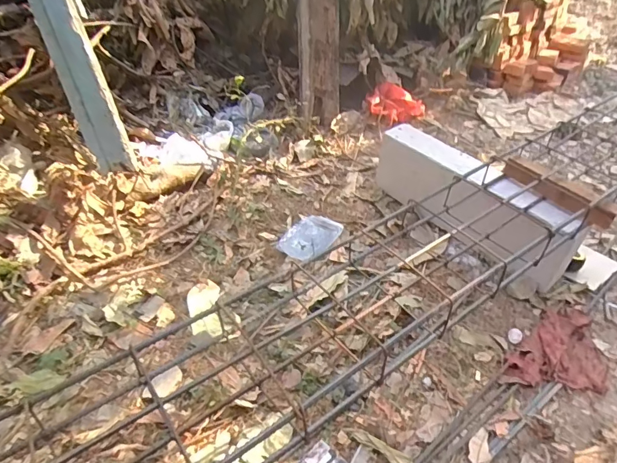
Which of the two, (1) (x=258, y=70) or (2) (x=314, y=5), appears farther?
(1) (x=258, y=70)

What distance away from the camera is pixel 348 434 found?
820 millimetres

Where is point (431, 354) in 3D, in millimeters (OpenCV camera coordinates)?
(267, 269, 953)

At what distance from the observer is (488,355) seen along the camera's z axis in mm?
946

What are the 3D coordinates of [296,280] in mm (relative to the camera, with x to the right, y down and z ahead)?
(-30, 119, 1069)

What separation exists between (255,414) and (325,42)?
1.187 m

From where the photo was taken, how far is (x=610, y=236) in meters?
1.225

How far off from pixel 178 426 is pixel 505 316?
2.467ft

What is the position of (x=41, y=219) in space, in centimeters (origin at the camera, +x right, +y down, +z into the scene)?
(-65.2, -3.0, 106.7)

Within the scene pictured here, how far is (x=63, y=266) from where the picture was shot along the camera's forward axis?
1.030m

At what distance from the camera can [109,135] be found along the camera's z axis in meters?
1.174

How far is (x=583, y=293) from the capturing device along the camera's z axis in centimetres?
107.1

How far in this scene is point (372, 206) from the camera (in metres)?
1.300

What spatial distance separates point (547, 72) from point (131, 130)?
1.626 meters

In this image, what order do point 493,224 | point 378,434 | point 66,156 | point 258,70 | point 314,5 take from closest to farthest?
point 378,434 < point 493,224 < point 66,156 < point 314,5 < point 258,70

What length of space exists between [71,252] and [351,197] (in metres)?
0.773

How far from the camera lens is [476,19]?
1647mm

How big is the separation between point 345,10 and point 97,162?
92.9cm

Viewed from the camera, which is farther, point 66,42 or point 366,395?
point 66,42

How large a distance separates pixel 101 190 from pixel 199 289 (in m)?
0.371

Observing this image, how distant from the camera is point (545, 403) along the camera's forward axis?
87.7cm

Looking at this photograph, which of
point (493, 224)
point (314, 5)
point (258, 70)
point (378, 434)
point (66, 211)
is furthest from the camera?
point (258, 70)

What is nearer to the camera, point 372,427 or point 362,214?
point 372,427
